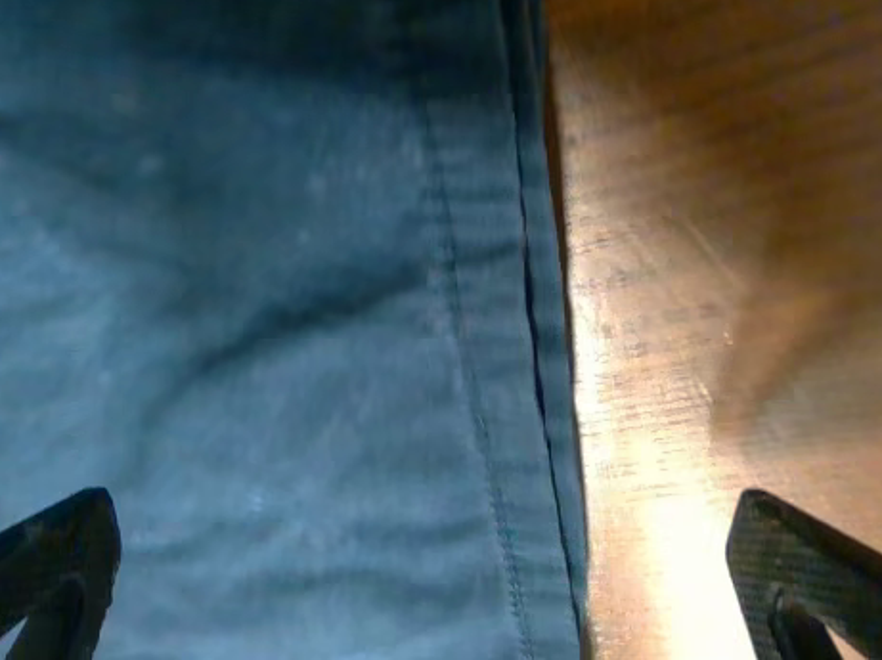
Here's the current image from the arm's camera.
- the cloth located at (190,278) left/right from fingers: Left: 0.039 m.
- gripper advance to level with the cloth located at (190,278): 0.025 m.
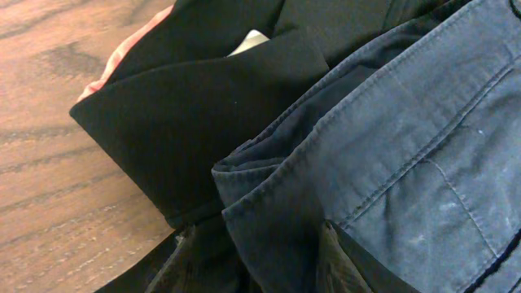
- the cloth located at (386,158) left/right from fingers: Right: 0.062 m.
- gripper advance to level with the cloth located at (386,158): 0.041 m.
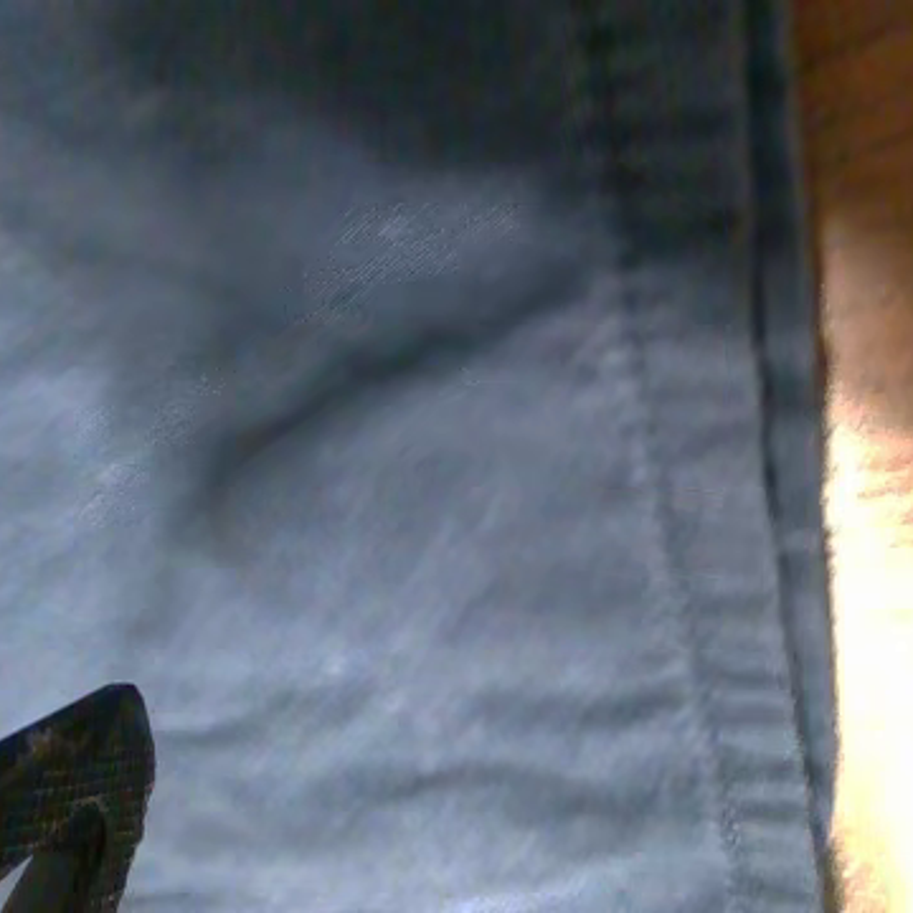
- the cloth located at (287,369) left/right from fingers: Left: 0.030 m.
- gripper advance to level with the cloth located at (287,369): 0.016 m.
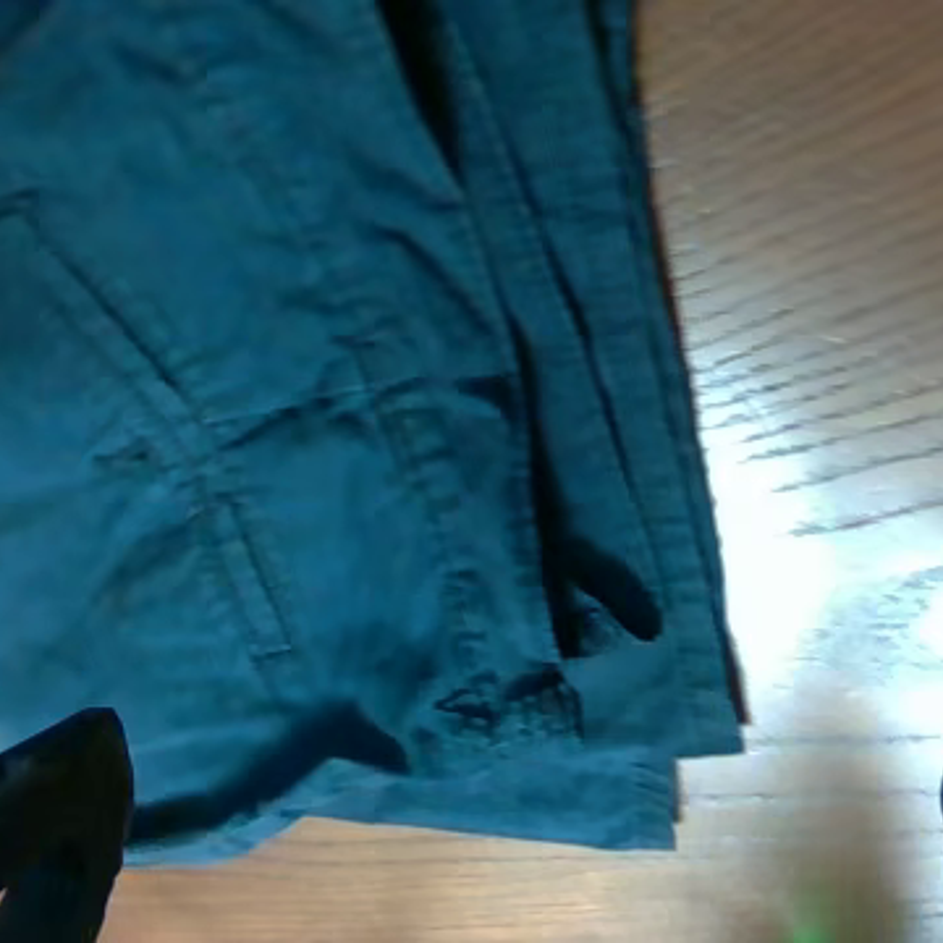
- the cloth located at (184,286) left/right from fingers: Left: 0.083 m.
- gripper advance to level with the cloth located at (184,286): 0.126 m.
